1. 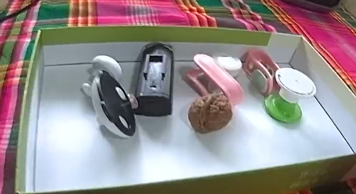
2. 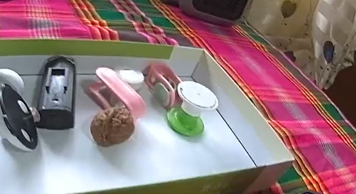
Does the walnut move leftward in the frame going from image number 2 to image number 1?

no

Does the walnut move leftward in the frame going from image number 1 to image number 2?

yes

